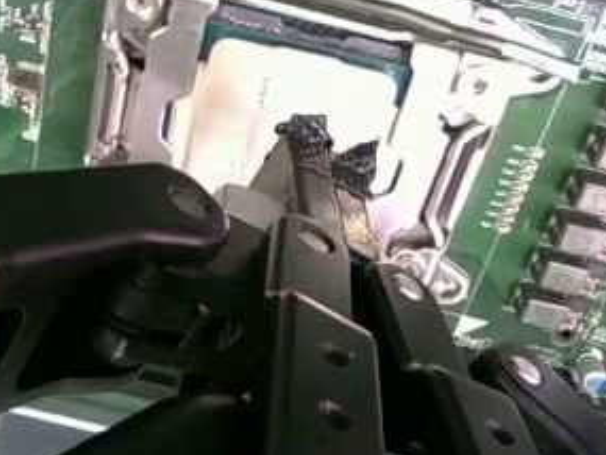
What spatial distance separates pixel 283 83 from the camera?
0.562 feet

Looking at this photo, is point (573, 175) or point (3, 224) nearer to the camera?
point (3, 224)

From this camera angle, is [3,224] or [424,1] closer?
[3,224]

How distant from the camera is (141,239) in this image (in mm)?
101

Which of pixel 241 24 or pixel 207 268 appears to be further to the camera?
pixel 241 24

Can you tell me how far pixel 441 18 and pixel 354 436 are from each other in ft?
0.363

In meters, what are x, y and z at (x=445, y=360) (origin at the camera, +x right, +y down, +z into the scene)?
(0.018, 0.017, 0.111)

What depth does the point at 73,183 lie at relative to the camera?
10.2 centimetres

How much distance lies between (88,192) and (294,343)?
1.29 inches

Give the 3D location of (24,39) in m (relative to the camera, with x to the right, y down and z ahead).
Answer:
(-0.059, -0.040, 0.176)

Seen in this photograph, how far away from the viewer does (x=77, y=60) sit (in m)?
0.178

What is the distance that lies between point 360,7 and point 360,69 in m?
0.012

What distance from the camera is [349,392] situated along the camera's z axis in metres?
0.087

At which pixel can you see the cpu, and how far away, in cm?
(290,86), 17.2 cm

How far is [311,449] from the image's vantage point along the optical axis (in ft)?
0.248

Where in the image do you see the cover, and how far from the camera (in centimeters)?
(152,86), 17.3 centimeters

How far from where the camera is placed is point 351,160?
0.554ft

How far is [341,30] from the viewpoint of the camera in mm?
169

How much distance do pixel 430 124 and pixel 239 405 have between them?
0.103 m
